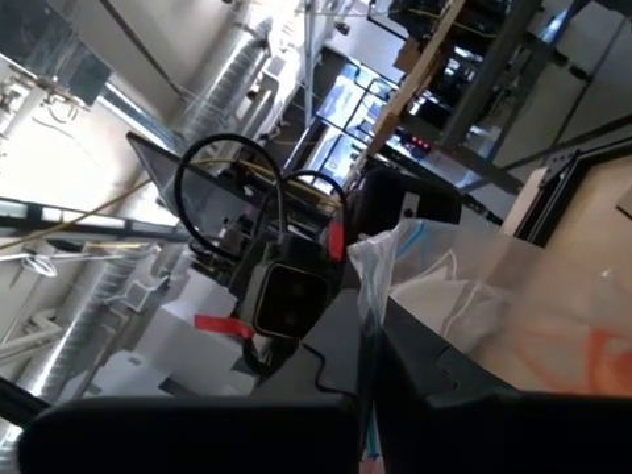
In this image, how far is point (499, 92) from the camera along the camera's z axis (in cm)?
256.1

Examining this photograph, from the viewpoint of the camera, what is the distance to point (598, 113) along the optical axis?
241.0cm

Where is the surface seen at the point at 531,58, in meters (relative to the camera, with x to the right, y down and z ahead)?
(1.339, -1.110, 2.635)

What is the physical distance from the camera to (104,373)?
15.820 feet

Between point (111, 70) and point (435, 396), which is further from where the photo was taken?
point (111, 70)

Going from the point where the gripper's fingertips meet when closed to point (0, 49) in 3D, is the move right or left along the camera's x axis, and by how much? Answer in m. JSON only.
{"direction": "left", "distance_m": 1.452}

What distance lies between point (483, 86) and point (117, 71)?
264.5 centimetres

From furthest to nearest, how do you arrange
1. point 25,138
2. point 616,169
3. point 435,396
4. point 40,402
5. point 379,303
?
1. point 25,138
2. point 40,402
3. point 616,169
4. point 379,303
5. point 435,396

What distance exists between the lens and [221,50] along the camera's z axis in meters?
4.522

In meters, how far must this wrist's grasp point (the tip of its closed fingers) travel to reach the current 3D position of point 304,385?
0.049

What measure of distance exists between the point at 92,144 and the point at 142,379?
2.800 metres

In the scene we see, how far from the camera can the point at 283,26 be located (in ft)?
16.571

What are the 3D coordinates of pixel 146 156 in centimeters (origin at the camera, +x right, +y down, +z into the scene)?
(-40.3, -19.3, 101.8)

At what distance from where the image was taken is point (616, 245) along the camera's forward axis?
0.476 m

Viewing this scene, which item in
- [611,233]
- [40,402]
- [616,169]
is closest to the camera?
[611,233]

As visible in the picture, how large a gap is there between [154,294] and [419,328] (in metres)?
5.248

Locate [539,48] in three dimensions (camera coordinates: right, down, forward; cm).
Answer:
(138.3, -117.2, 262.5)

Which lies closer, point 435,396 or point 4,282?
point 435,396

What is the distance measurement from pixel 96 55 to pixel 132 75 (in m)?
0.920

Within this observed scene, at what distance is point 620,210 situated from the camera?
0.419 m

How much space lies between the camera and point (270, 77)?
206.73 inches

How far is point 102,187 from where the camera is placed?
3.626m

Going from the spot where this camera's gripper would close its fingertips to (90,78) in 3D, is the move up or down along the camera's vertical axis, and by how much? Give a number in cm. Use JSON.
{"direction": "up", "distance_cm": 97.2}

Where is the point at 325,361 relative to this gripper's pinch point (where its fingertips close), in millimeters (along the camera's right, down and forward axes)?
(-10, 1, -40)

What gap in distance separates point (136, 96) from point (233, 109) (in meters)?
1.333

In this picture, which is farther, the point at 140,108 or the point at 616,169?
the point at 140,108

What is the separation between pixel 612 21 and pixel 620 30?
80 mm
